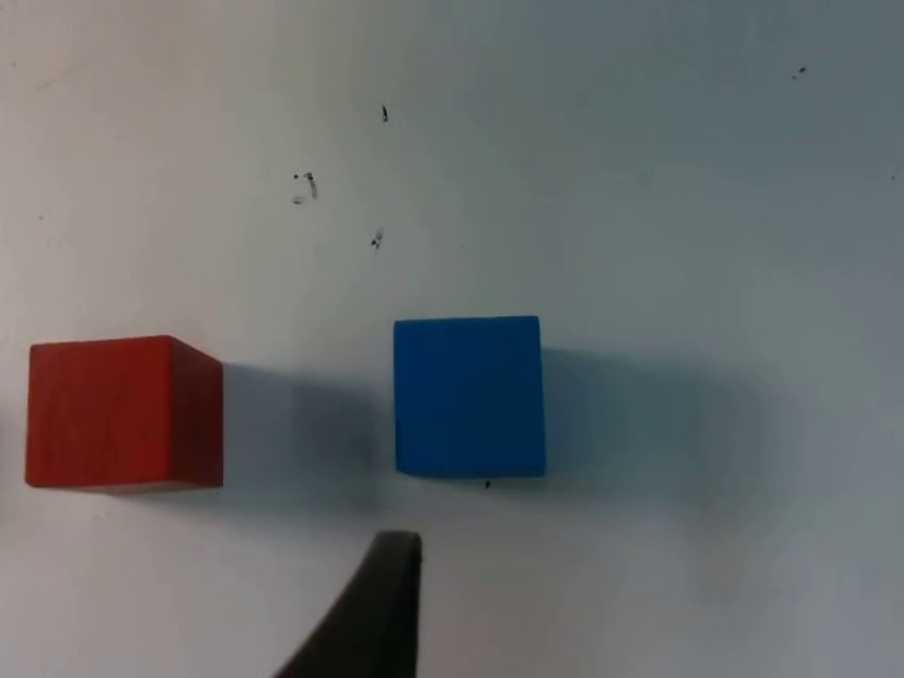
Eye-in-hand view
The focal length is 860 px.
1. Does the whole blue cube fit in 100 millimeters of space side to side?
yes
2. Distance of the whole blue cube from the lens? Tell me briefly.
The whole blue cube appears at a camera distance of 284 millimeters.
